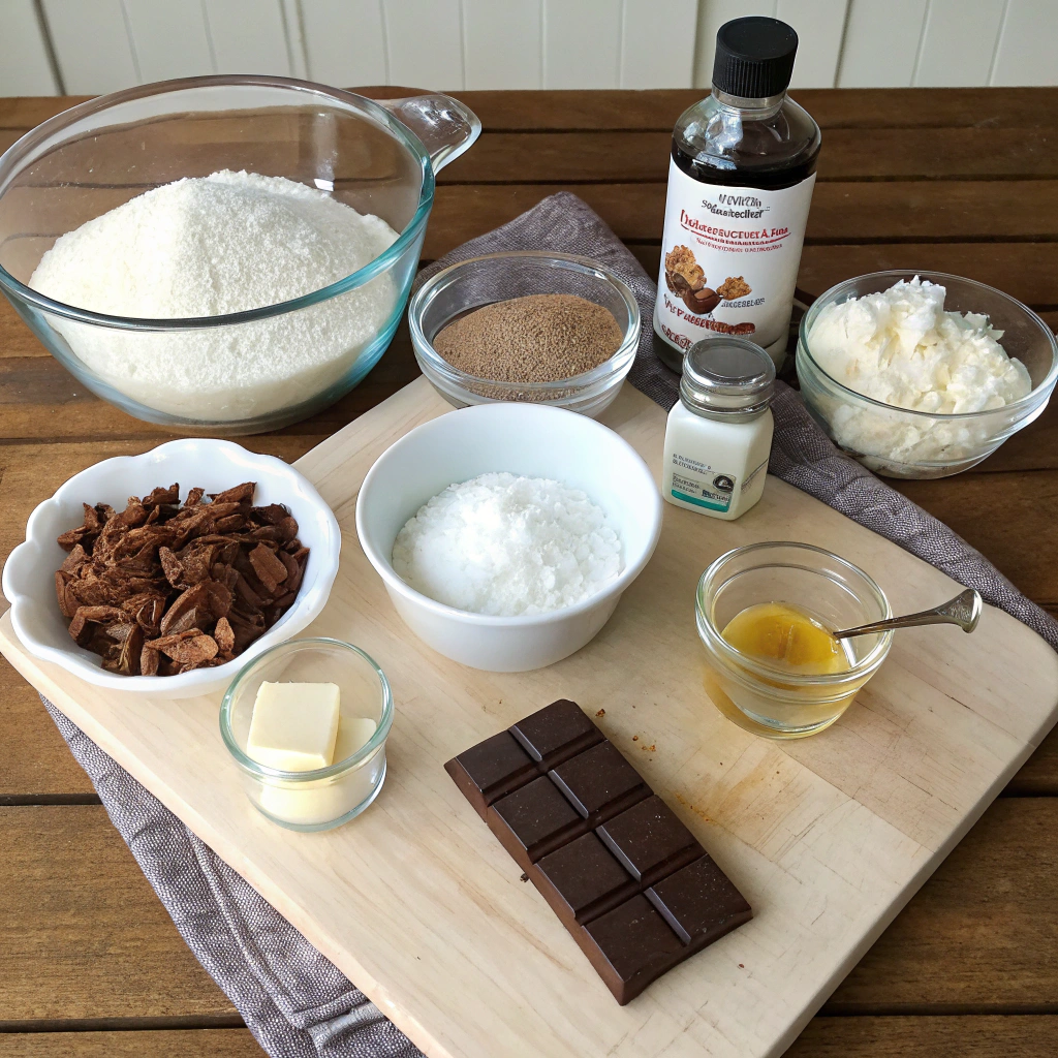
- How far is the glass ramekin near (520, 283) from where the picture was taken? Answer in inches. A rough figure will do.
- Somewhere near 32 in.
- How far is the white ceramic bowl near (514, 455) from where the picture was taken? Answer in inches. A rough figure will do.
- Somewhere near 28 in.
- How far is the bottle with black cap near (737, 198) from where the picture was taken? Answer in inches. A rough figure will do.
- Somewhere near 27 in.
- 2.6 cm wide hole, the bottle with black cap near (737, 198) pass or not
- No
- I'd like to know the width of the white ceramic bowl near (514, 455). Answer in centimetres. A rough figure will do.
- Close to 12 cm.
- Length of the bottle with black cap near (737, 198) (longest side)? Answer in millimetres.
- That's around 149 mm.
